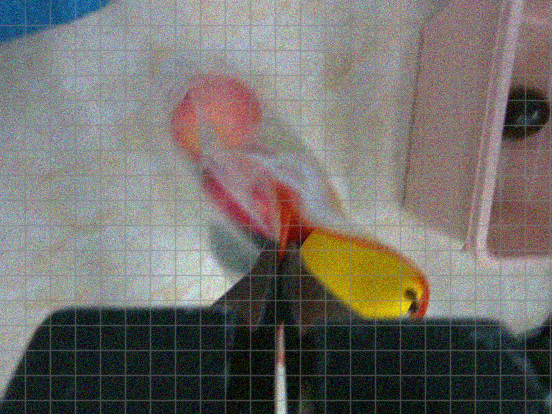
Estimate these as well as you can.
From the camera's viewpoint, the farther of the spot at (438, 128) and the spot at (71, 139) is the spot at (438, 128).
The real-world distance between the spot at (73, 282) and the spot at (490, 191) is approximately 42 cm.
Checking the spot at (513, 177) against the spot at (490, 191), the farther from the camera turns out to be the spot at (513, 177).
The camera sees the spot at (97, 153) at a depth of 33 cm.
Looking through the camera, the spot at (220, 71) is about 34 cm away.
